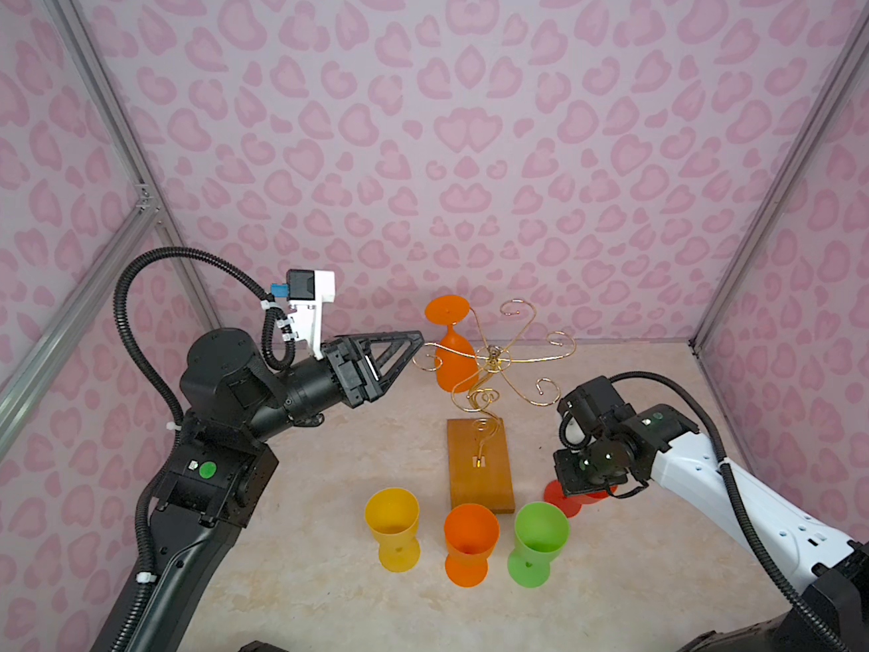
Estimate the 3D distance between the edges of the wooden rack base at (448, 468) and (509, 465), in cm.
12.2
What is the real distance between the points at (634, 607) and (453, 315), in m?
0.583
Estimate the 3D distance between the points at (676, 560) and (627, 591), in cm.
11.3
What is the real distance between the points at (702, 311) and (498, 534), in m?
0.817
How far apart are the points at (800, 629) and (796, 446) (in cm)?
64.3
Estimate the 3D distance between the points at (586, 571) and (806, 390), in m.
0.537
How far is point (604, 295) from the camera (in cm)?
115.9
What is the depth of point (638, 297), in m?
1.165
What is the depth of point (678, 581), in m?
0.867
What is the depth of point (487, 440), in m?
0.930
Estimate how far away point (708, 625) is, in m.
0.819
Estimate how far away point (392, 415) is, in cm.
109.3
